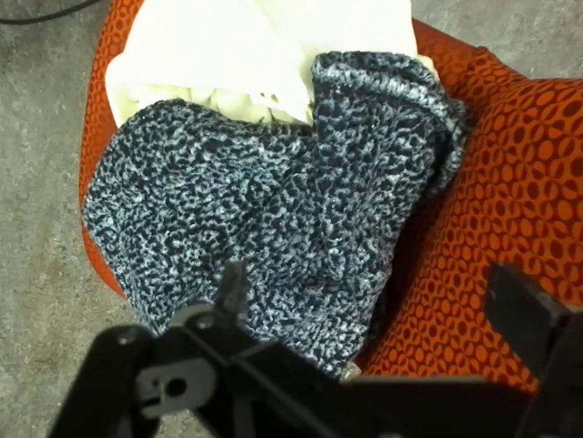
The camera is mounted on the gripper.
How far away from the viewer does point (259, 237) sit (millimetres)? Approx. 423 millimetres
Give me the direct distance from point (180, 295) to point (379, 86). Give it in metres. Approx. 0.290 metres
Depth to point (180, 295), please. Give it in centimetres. Approx. 46.9 centimetres
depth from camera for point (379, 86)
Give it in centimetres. Approx. 41.0 centimetres
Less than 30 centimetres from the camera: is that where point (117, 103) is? Nope
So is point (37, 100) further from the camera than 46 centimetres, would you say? Yep
